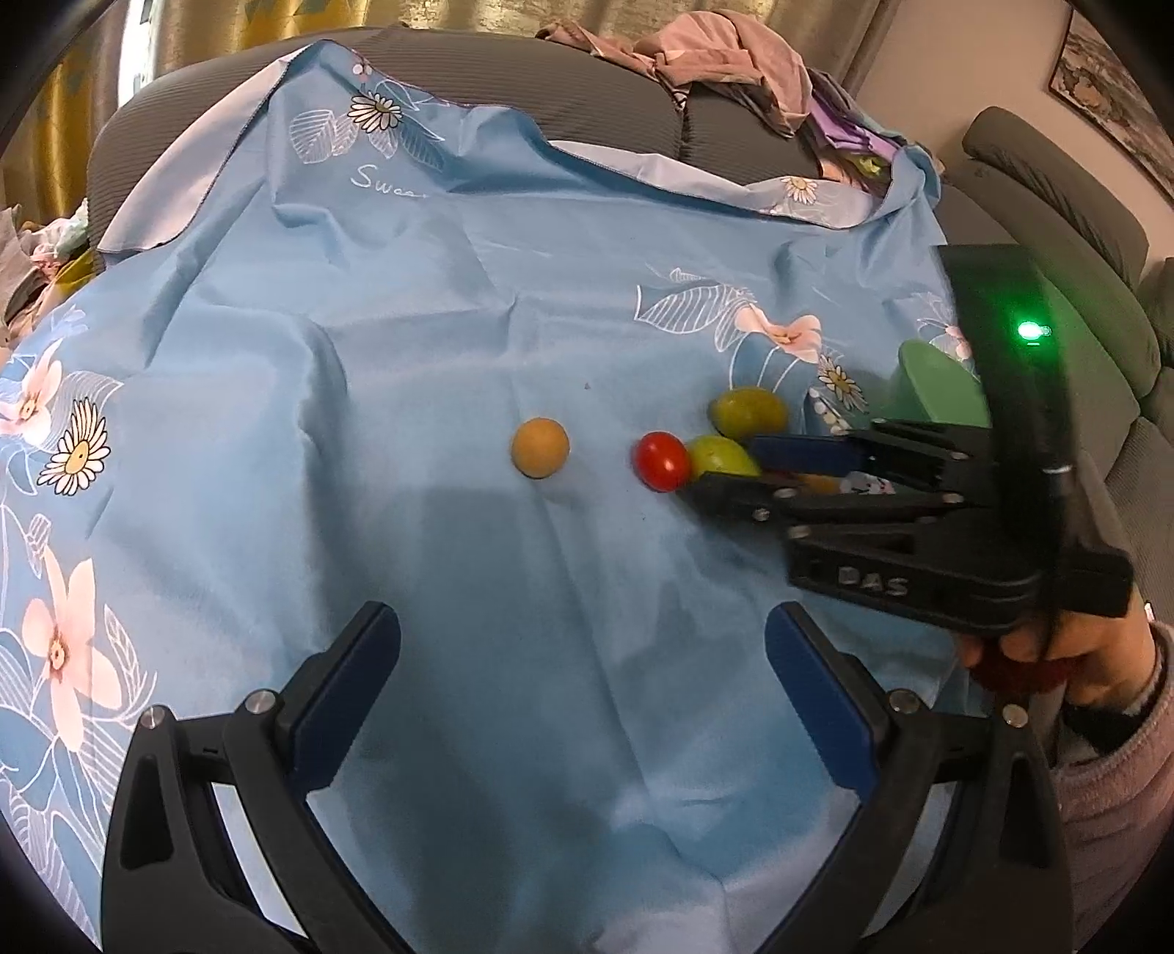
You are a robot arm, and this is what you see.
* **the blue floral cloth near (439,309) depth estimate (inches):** 8
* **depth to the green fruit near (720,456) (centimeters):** 21
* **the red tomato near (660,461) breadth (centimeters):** 3
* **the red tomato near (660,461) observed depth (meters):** 0.21
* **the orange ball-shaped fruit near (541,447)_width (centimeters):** 3
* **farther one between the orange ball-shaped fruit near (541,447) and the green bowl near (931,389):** green bowl
